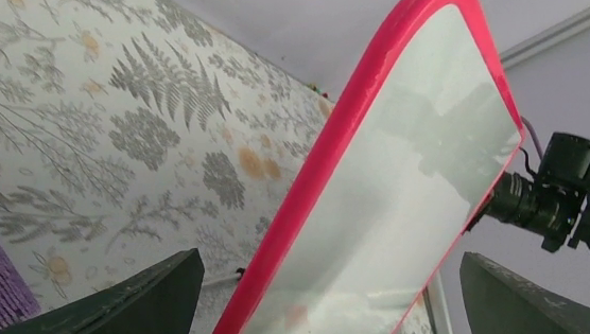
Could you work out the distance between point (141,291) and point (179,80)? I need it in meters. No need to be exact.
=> About 0.39 meters.
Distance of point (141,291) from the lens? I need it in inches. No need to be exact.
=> About 4 inches.
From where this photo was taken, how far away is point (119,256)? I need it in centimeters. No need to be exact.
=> About 32 centimeters.
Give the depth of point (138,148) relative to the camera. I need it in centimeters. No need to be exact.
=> About 38 centimeters.
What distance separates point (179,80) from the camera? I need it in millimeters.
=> About 469 millimeters.
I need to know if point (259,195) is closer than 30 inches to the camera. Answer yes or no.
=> Yes.
